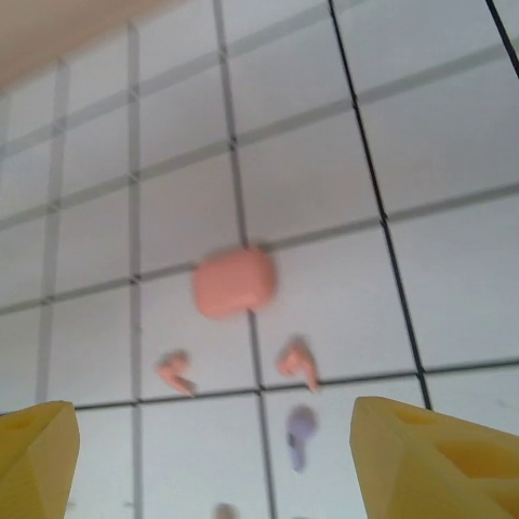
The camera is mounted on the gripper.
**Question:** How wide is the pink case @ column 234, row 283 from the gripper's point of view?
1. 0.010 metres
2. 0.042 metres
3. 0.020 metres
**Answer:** 2

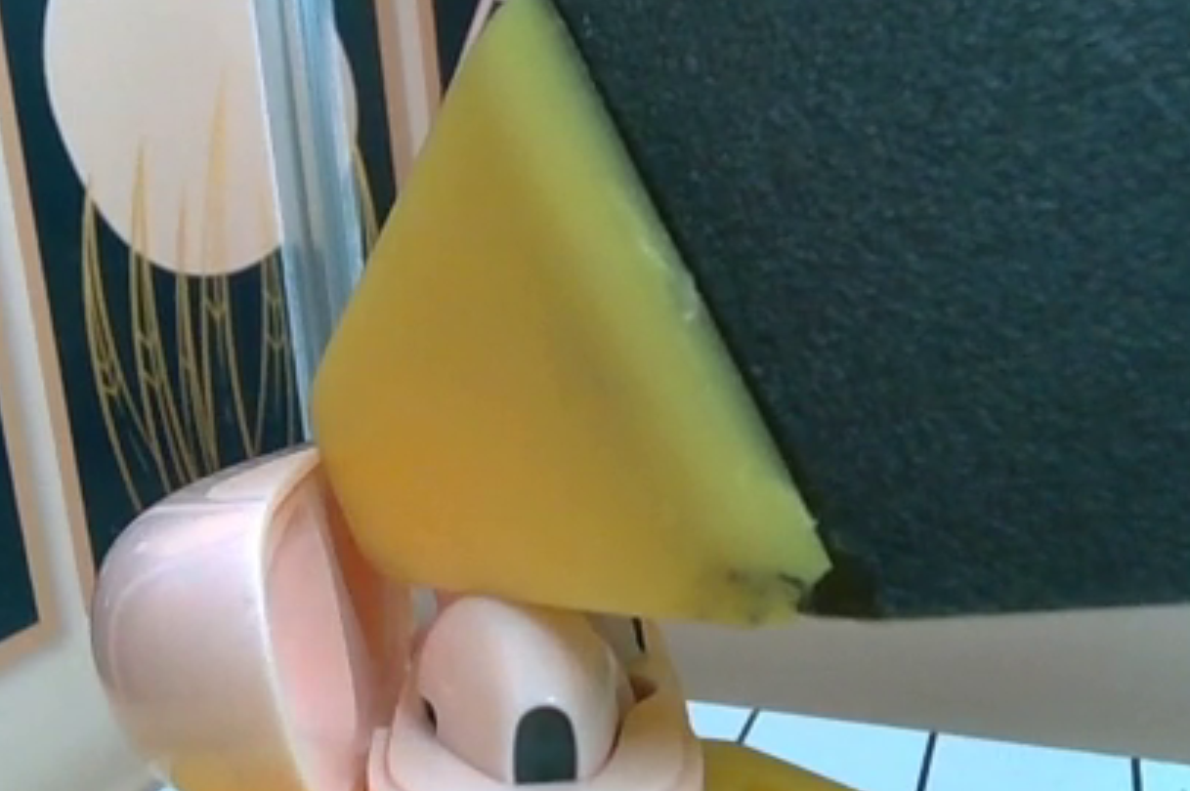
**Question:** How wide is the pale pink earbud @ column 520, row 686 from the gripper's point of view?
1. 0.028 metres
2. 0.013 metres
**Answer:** 2

